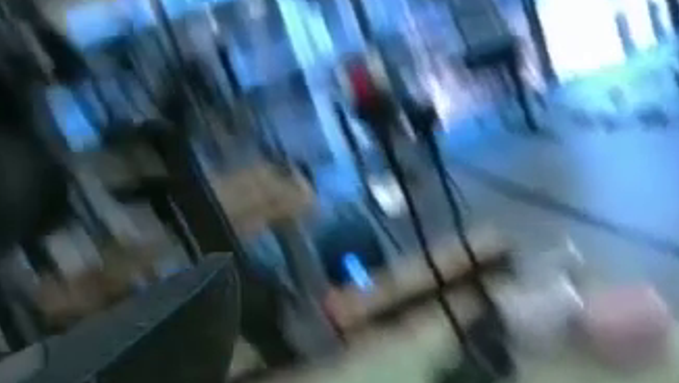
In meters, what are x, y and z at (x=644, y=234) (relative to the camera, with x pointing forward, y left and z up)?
(2.762, -1.308, -0.184)

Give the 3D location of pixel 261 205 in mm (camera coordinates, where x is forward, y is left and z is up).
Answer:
(2069, 225, -39)

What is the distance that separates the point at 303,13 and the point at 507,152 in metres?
1.670

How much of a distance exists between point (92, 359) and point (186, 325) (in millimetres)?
17

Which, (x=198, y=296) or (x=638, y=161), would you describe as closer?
(x=198, y=296)

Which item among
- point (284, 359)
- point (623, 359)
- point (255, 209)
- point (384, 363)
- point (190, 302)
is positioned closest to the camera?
point (190, 302)

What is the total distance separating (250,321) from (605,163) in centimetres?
325.2

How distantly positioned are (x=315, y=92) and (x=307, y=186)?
223.4 cm

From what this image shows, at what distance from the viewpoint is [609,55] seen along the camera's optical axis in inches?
184.33

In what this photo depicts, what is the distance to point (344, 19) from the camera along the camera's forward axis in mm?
4210

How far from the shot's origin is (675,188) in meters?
3.051

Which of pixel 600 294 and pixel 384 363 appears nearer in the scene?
pixel 600 294

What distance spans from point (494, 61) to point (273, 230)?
3.062 m

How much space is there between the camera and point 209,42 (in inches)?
159.46

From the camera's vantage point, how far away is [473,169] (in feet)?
14.869

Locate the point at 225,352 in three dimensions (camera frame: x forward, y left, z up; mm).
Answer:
(103, 16, -24)

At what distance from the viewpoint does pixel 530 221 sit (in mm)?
3312

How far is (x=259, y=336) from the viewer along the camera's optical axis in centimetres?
93.4

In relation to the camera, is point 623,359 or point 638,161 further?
point 638,161

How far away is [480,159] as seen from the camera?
15.537ft

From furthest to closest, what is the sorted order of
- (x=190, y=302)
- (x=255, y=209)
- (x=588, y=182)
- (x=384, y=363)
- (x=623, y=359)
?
(x=588, y=182), (x=255, y=209), (x=384, y=363), (x=623, y=359), (x=190, y=302)

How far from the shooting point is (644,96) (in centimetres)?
436.9
